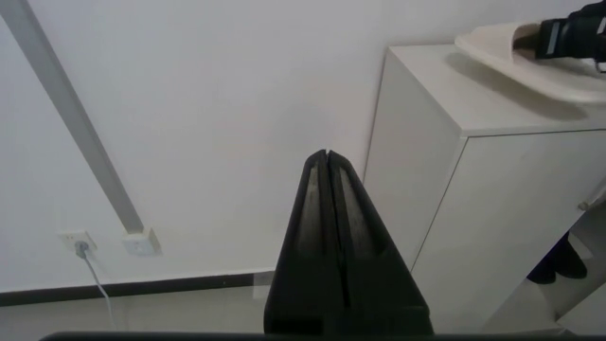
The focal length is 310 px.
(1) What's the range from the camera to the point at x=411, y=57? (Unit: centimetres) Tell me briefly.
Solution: In this image, the depth of the point at x=411, y=57 is roughly 54.0 centimetres.
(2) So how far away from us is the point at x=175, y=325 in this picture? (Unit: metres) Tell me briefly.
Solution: The point at x=175, y=325 appears at a camera distance of 1.006 metres.
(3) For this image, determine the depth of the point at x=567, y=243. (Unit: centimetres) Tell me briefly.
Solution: The camera sees the point at x=567, y=243 at a depth of 77.8 centimetres.
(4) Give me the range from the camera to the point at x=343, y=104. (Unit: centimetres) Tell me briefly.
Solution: Seen from the camera, the point at x=343, y=104 lies at a depth of 66.9 centimetres.
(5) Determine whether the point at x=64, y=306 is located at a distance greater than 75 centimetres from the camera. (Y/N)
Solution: Y
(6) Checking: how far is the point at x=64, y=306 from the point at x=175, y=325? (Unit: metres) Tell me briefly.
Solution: From the point at x=64, y=306 to the point at x=175, y=325 it is 0.390 metres.
